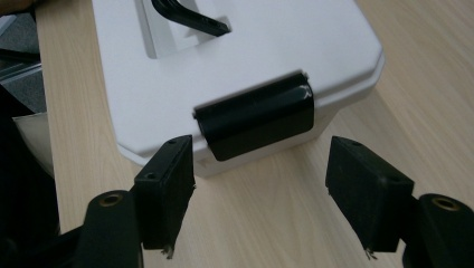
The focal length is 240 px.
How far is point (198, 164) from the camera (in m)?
0.209
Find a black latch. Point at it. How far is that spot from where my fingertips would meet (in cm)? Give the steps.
Where the fingertips would meet: at (255, 148), depth ≈ 11.2 cm
Black latch: at (265, 115), depth ≈ 13.9 cm
Ahead = object depth - fingertip depth = 13.9 - 11.2 = 2.7 cm
Right of the fingertips ≈ 0.8 cm
Down from the fingertips ≈ -1.7 cm
Straight-line distance = sqrt(ahead^2 + right^2 + down^2) = sqrt(2.7^2 + 0.8^2 + (-1.7)^2) = 3.3 cm
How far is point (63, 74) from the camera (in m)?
0.353
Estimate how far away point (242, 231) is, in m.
0.257
